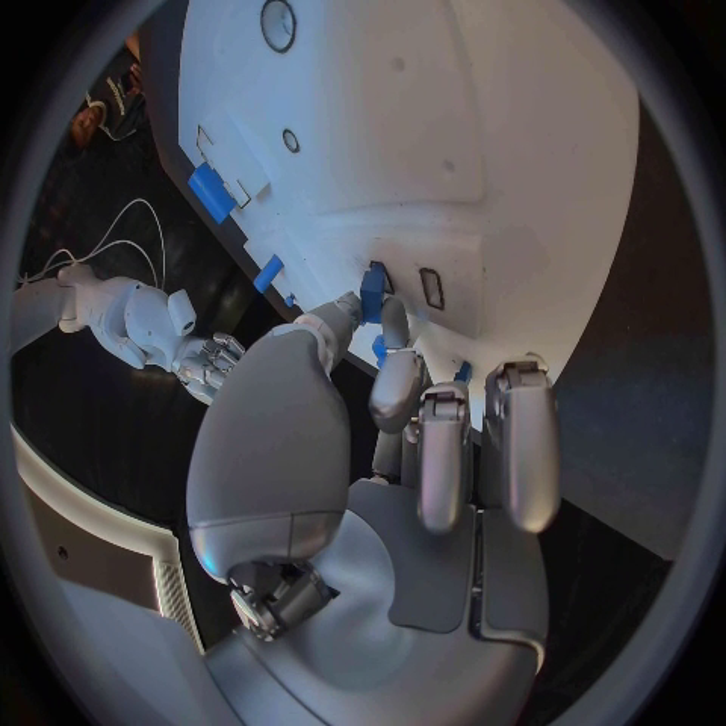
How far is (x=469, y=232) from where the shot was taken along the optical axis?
0.247 feet

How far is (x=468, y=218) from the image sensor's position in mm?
72

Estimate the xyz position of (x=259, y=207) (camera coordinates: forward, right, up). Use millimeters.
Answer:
(176, -112, 133)

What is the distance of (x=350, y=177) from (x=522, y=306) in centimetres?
9.7

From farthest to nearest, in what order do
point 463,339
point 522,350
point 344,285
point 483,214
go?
point 344,285 → point 463,339 → point 522,350 → point 483,214

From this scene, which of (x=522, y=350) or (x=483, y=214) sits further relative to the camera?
(x=522, y=350)

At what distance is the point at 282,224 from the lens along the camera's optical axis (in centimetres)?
17.5

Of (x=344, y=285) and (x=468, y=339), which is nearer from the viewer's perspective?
(x=468, y=339)

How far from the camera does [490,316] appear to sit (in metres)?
0.102

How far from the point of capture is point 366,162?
0.074m

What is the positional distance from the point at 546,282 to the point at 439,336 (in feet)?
0.298

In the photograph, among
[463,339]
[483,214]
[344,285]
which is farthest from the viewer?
[344,285]

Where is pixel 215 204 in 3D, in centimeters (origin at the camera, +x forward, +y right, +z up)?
(17.0, -17.1, 14.6)

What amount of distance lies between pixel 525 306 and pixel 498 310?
0.016 m

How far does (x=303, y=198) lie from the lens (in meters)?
0.120

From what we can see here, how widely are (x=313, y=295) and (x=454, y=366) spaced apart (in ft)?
0.583

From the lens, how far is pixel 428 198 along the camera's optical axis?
0.070 m

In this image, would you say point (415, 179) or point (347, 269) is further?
point (347, 269)

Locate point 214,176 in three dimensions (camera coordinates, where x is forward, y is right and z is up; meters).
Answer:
(0.154, -0.169, 0.169)

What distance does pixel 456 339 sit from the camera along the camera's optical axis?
0.140m

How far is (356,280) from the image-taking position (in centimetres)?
16.1

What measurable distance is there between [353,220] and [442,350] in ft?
0.345

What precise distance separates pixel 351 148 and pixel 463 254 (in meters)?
0.063
